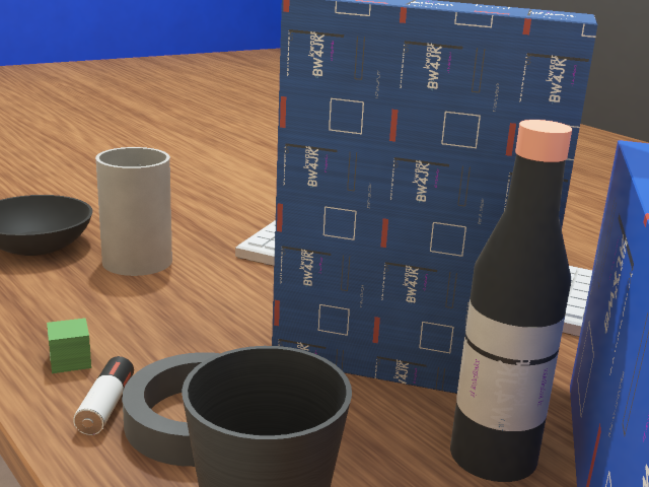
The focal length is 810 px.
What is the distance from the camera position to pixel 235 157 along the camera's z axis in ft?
3.823

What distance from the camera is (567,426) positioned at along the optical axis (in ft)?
1.923

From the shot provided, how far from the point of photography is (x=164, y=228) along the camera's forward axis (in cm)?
78.8

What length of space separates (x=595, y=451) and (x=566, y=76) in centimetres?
23.4

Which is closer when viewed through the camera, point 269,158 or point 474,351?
point 474,351

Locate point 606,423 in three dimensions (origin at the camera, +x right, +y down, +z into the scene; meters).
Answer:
(0.157, 0.100, 0.444)

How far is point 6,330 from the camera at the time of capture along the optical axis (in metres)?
0.678

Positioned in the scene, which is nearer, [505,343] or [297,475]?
[297,475]

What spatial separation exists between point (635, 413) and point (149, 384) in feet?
1.105

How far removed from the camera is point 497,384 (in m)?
0.499

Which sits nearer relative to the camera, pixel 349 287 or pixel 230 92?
pixel 349 287

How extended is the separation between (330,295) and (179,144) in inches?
26.05

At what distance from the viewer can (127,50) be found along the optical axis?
71.92 inches

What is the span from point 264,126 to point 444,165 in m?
0.815

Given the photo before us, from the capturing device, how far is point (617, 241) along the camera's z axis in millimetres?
498

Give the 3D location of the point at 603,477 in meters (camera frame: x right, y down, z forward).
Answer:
(0.151, 0.126, 0.430)

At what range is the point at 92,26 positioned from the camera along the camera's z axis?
1.761m
